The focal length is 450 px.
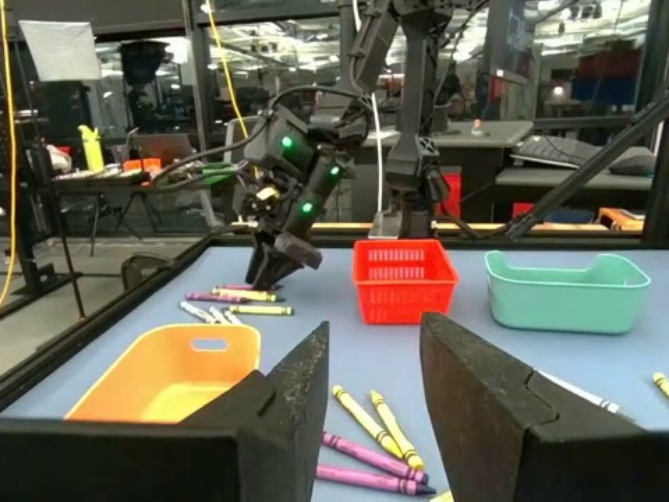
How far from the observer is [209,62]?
3481 millimetres

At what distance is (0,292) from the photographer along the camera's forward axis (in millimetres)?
2881

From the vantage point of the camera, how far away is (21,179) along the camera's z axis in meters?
2.107

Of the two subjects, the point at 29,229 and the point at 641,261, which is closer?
the point at 641,261

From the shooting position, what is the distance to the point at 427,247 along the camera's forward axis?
613 mm

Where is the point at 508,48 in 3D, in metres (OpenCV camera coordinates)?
(0.398, -0.466, 1.044)

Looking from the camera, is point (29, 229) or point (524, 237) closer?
point (524, 237)

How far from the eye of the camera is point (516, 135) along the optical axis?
3.652ft

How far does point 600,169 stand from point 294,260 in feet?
1.555

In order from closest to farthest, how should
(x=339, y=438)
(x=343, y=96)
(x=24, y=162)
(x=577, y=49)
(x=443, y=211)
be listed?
(x=339, y=438) < (x=343, y=96) < (x=443, y=211) < (x=24, y=162) < (x=577, y=49)

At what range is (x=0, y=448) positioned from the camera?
34mm

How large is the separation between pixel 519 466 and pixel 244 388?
0.040 meters

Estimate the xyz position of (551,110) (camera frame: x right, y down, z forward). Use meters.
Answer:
(1.654, -1.071, 3.480)

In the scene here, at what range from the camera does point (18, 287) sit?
9.367ft

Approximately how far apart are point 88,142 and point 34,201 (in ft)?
1.607

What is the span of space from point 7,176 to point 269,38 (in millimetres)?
2165

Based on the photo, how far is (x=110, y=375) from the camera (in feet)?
1.070

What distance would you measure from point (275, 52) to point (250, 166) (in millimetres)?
3291

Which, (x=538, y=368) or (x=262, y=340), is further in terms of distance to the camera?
(x=262, y=340)

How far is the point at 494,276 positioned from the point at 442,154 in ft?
2.090

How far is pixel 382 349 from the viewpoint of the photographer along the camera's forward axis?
18.05 inches

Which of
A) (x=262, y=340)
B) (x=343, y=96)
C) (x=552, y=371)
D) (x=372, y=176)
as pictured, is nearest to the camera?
(x=552, y=371)

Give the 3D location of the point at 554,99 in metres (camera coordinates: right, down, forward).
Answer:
(1.663, -1.147, 3.454)
